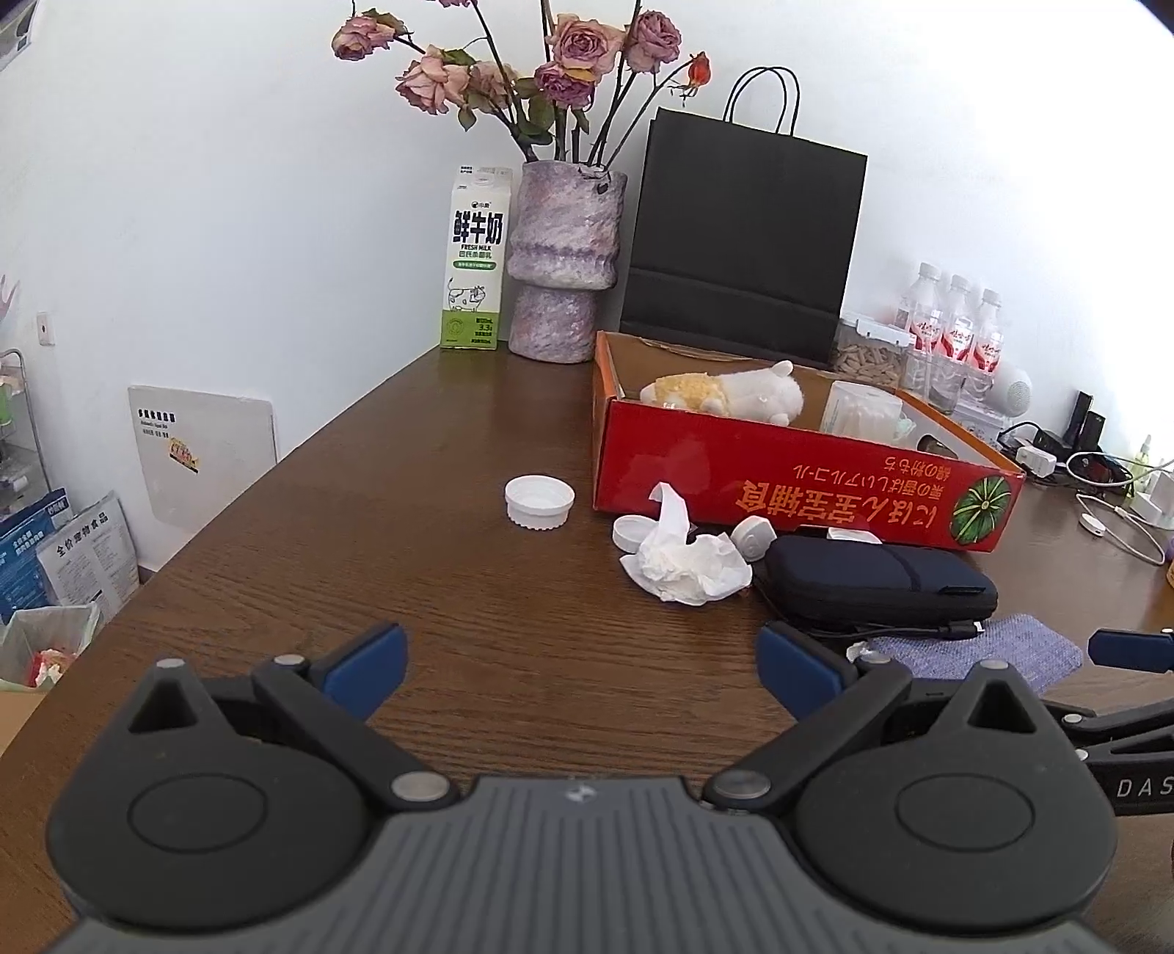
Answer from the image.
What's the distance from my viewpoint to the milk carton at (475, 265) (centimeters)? The milk carton at (475, 265) is at a depth of 61.5 cm.
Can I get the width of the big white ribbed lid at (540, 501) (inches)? Side to side, the width of the big white ribbed lid at (540, 501) is about 1.6 in.
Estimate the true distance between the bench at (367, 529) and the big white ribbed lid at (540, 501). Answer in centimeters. The straight-line distance between the bench at (367, 529) and the big white ribbed lid at (540, 501) is 10.2 cm.
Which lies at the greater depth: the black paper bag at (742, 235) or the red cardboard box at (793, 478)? Between the black paper bag at (742, 235) and the red cardboard box at (793, 478), the greater distance from the camera belongs to the black paper bag.
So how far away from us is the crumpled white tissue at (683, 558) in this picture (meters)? The crumpled white tissue at (683, 558) lies at roughly 0.271 m from the camera.
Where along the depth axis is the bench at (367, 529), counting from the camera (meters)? The estimated depth of the bench at (367, 529) from the camera is 0.298 m.
